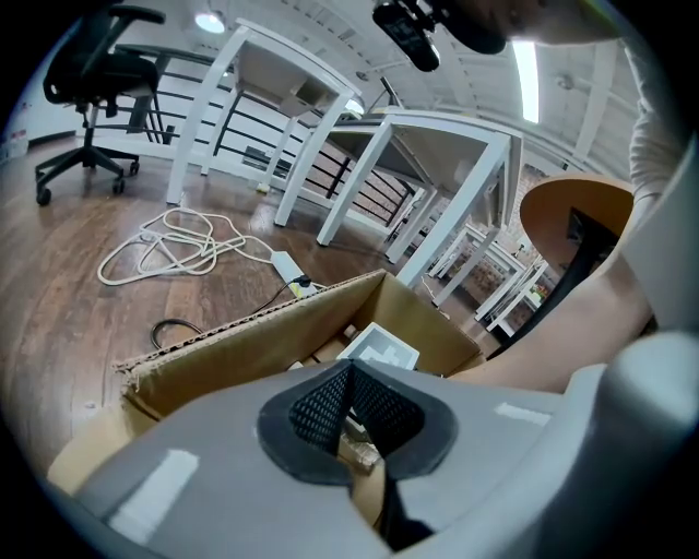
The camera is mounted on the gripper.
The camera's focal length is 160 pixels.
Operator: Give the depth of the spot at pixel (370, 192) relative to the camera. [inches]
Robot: 89.2 in.
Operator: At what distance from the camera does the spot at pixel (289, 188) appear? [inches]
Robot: 26.9 in.
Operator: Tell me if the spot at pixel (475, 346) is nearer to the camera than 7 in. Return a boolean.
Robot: False
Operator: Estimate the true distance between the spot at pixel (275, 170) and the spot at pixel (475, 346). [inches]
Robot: 81.8 in.
